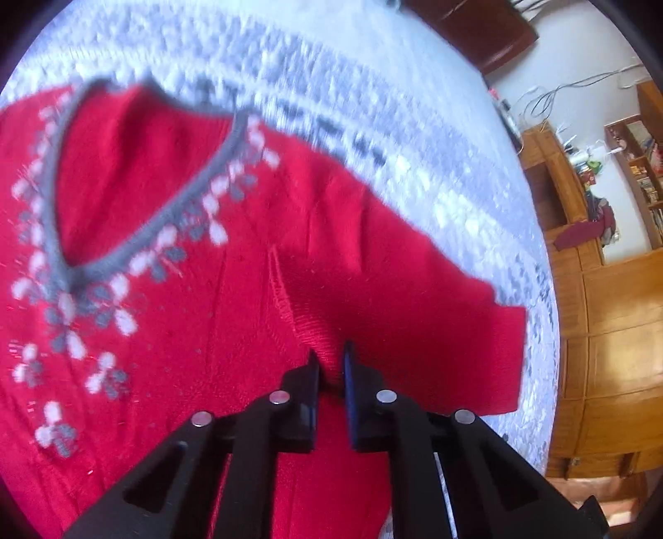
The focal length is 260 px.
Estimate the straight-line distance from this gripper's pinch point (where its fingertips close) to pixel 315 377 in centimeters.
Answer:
3.7

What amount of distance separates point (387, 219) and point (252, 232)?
0.110 metres

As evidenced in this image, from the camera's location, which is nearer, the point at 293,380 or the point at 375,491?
the point at 293,380

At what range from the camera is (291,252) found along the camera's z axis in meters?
0.146

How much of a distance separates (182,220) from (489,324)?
27.4 centimetres

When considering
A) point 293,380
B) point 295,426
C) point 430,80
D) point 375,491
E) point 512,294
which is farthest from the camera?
point 430,80

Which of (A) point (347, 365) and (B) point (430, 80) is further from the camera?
(B) point (430, 80)

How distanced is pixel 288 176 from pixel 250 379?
12.5cm

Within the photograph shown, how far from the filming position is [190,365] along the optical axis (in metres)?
0.107

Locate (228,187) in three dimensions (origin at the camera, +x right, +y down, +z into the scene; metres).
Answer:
(-0.060, -0.056, 0.134)

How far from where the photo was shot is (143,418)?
0.285 ft

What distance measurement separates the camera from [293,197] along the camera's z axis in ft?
0.510

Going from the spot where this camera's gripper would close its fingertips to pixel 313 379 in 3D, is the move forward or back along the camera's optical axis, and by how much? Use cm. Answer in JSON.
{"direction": "back", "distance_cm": 3.8}

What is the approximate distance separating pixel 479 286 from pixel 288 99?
10.21 inches

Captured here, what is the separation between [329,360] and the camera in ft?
0.364

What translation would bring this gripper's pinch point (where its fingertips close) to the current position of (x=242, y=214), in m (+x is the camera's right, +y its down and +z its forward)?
(-0.050, -0.074, 0.006)

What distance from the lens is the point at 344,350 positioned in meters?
0.113

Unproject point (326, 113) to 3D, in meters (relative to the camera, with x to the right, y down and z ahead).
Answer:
(-0.004, -0.155, 0.197)

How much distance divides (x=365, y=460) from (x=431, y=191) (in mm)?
255

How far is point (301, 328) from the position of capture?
0.120 m

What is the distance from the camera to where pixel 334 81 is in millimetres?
214

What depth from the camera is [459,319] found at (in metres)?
0.203

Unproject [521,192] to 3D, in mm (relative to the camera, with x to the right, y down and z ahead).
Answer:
(486, -230, 487)

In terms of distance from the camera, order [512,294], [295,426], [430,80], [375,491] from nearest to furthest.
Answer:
[295,426] → [375,491] → [512,294] → [430,80]

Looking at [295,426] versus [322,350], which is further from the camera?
[322,350]

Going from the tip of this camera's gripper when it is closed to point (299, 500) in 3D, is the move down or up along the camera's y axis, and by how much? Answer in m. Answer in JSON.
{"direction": "down", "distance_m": 0.099}

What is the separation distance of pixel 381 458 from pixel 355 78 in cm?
37.9
